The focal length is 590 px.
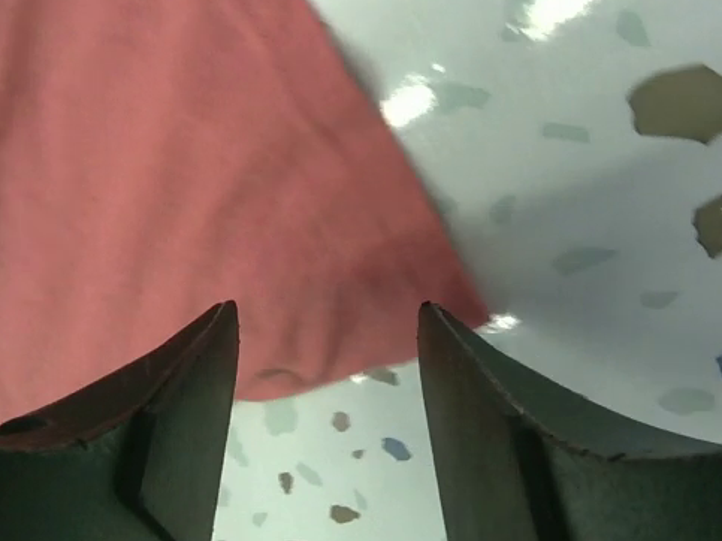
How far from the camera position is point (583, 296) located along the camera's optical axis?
0.14m

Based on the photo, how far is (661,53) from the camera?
12.0 centimetres

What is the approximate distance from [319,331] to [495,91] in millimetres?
92

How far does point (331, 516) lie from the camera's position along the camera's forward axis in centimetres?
21.8

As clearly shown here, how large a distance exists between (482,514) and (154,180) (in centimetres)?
16.1

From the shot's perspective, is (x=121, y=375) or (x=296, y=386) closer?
(x=121, y=375)

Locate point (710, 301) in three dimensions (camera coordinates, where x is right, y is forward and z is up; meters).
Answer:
(0.076, 0.132, -0.007)

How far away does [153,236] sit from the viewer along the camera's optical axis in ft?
0.70

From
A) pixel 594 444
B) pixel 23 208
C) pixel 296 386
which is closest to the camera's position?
pixel 594 444

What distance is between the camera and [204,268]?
20.7 cm

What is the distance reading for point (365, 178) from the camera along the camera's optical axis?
0.16m

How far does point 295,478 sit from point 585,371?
4.66 inches

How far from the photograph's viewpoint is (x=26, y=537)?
54 millimetres

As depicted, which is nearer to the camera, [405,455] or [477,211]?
[477,211]

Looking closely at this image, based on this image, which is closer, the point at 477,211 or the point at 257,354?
the point at 477,211

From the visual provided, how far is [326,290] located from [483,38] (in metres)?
0.09

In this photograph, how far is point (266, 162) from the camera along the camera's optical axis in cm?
17.7

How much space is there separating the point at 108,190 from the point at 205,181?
51 millimetres

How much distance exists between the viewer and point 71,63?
20.5 centimetres

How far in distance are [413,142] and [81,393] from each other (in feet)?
0.33

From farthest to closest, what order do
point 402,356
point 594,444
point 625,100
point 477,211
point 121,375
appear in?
point 402,356, point 477,211, point 625,100, point 121,375, point 594,444

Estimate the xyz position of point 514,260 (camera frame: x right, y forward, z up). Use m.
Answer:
(0.039, 0.150, 0.003)

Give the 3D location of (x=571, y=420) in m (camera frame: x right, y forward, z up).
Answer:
(0.027, 0.078, -0.019)
